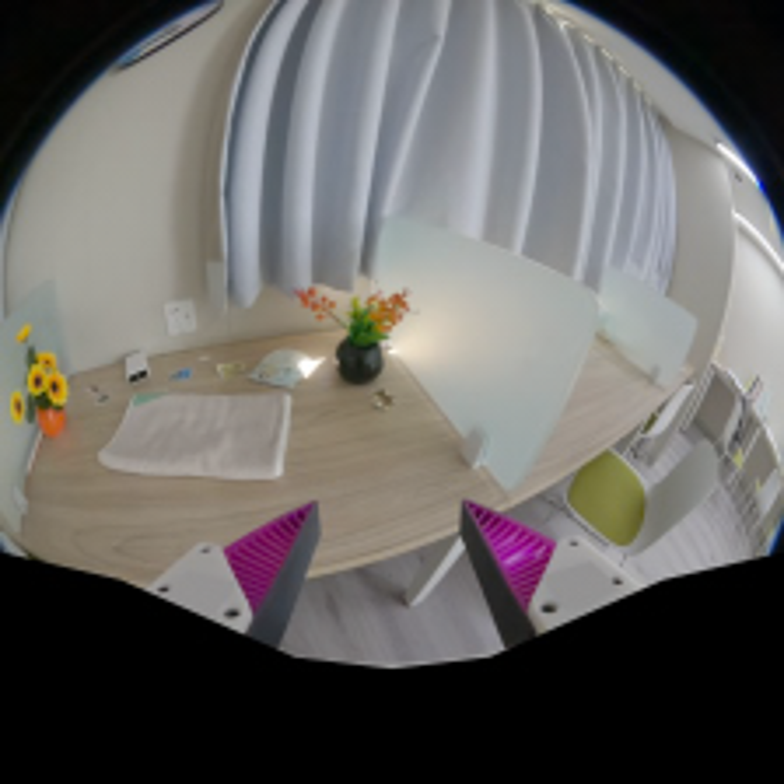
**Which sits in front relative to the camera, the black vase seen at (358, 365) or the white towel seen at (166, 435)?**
the white towel

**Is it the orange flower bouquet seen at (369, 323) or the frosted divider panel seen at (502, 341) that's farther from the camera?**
the orange flower bouquet

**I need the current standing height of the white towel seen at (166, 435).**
0.028 m

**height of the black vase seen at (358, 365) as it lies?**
0.078 m

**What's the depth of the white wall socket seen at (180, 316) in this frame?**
0.622 m

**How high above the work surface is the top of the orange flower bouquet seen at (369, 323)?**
0.196 m

